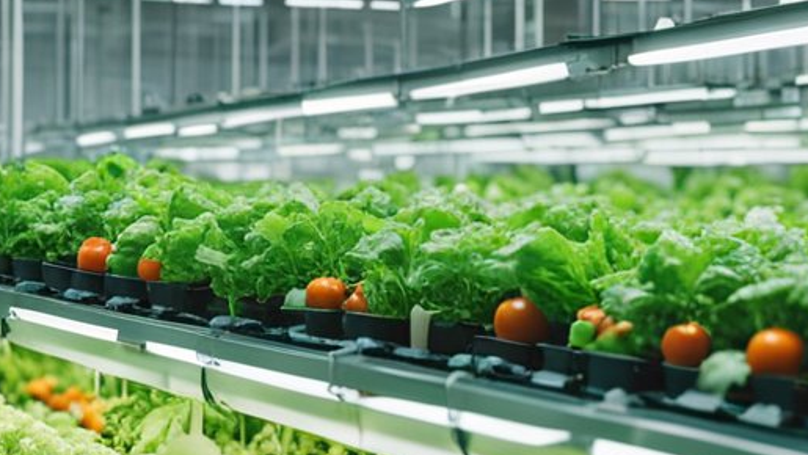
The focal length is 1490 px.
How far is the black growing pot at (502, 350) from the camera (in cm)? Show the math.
Edge pixels: (471, 345), (541, 358)
True span ≈ 16.1 cm
Span in pixels = √((541 − 471)² + (358 − 345)²) = 71 px
Distance from the camera = focal length × true span / span in pixels = 1490 × 16.1 / 71 = 337.9 cm
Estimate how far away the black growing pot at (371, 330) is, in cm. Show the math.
Edge pixels: (342, 324), (409, 331)
True span ≈ 17.2 cm
Span in pixels = √((409 − 342)² + (331 − 324)²) = 67 px
Distance from the camera = focal length × true span / span in pixels = 1490 × 17.2 / 67 = 382.5 cm
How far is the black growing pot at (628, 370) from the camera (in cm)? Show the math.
Edge pixels: (585, 372), (662, 375)
True span ≈ 15.4 cm
Span in pixels = √((662 − 585)² + (375 − 372)²) = 77 px
Distance from the camera = focal length × true span / span in pixels = 1490 × 15.4 / 77 = 298.0 cm
